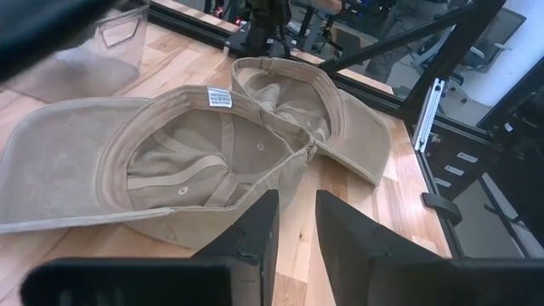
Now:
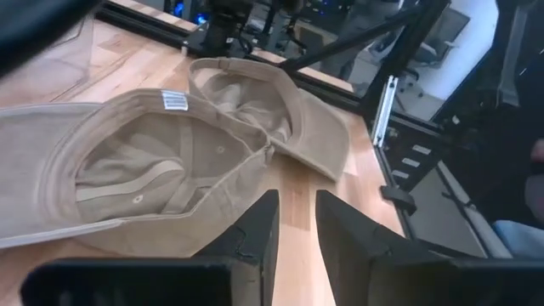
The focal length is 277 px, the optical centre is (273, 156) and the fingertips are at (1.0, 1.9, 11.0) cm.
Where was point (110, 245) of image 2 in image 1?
[156, 233]
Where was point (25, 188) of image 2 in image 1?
[85, 174]
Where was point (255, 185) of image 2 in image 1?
[296, 184]
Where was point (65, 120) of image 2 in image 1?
[120, 113]
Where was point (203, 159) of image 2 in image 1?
[244, 156]
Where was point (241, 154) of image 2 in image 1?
[282, 152]
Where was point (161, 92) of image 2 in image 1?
[207, 89]
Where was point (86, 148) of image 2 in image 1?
[137, 140]
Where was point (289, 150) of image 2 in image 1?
[330, 150]
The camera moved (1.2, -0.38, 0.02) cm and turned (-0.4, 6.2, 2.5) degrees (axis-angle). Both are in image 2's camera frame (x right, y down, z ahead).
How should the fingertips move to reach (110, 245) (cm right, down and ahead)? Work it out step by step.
Match in image 1: (156, 233)
Lens distortion: small, but the shift is too small to rely on once the turn is undone
Depth by eye: about 22.7 cm
Right of the camera: about -13.6 cm
Down from the camera: about 7.5 cm
From the fingertips = (right, down, depth) - fingertips = (-13.6, 7.5, 22.7) - (1.0, 1.9, 11.0) = (-14.6, 5.6, 11.7) cm
If I closed now, would that point be between the fingertips? no
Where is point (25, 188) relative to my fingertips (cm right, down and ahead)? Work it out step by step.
Match in image 1: (85, 174)
Lens distortion: small
With the camera's turn undone = (85, 174) rotated by (0.4, -6.2, -2.5) degrees = (39, 183)
Shift in x = 39 - 25 = 14 px
Pixels from centre = 39 - 273 = -234 px
Depth = (focal length * move right - pixels from centre * move ahead) / shift = (277 * 1.2 - (-234) * 0.02) / 14 = (332.4 - (-4.68)) / 14 = 337.08 / 14 = 24.1 cm
Right of the camera: about -21.9 cm
Down from the camera: about 2.9 cm
From the fingertips = (right, down, depth) - fingertips = (-21.9, 2.9, 24.1) - (1.0, 1.9, 11.0) = (-22.9, 1.0, 13.1) cm
If I closed now, would that point be between the fingertips? no
